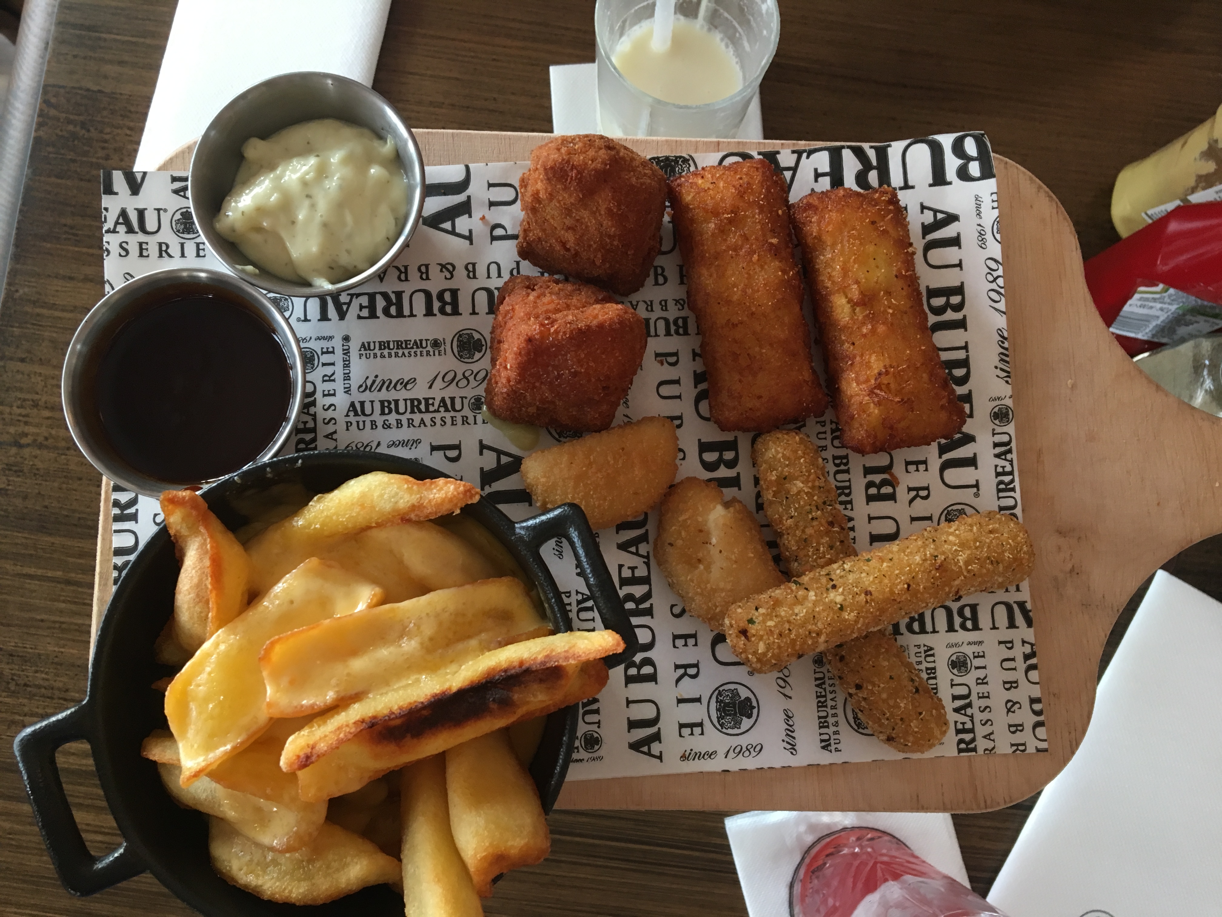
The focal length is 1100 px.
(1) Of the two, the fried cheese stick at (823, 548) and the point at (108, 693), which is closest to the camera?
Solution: Going with the point at (108, 693).
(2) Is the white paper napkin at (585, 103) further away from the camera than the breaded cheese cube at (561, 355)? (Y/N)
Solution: Y.
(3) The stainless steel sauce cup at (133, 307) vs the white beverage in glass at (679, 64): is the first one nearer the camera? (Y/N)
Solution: Y.
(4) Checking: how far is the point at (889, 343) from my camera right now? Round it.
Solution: About 33 cm from the camera.
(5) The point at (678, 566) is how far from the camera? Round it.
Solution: I'd say 32 cm.
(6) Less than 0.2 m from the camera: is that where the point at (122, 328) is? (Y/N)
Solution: N.
